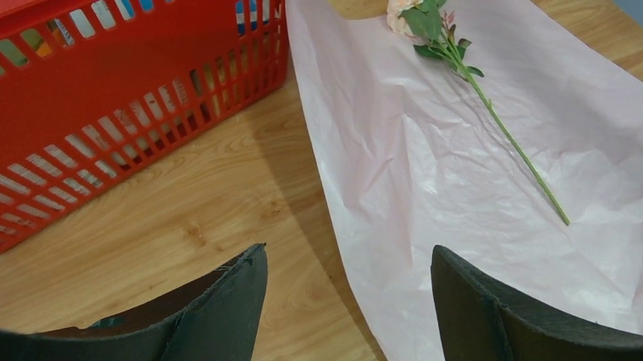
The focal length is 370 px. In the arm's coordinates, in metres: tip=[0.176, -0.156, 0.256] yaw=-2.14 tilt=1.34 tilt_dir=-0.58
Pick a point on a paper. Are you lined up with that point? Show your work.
Paper: at (429, 183)
Where the gripper would land if it went straight down: (331, 332)
Gap right in the image ≈ 0.112 m
Gap up in the image ≈ 0.175 m
Image right, in the arm's axes = (cos(yaw), sin(yaw)) = (cos(-2.14), sin(-2.14)) = (-0.539, -0.842)
Image up, in the arm's axes = (-sin(yaw), cos(yaw)) = (0.842, -0.539)
Move = gap right * image right + gap up * image up = 0.112 * (-0.539, -0.842) + 0.175 * (0.842, -0.539) = (0.087, -0.189) m
New position = tip + move = (0.176, -0.156) + (0.087, -0.189) = (0.263, -0.345) m
Distance to move = sqrt(0.087^2 + (-0.189)^2) = 0.208 m
Lined up (within 0.02 m)? 0.208 >= 0.02, so no
